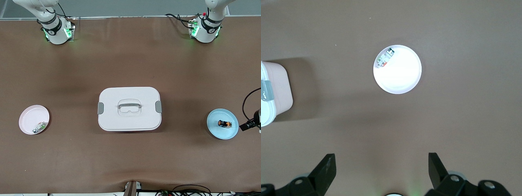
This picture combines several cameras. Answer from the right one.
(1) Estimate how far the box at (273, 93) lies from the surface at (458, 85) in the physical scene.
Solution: 65.9 centimetres
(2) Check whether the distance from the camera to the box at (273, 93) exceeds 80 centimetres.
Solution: no
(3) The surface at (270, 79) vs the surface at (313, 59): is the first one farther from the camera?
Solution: no
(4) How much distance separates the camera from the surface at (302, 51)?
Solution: 62.3 centimetres
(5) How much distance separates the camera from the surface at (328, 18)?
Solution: 59.4 centimetres
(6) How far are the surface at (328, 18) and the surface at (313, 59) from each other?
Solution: 16.6 centimetres
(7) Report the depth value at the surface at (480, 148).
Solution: 65.7 centimetres
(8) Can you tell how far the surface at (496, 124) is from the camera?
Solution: 63.3 centimetres
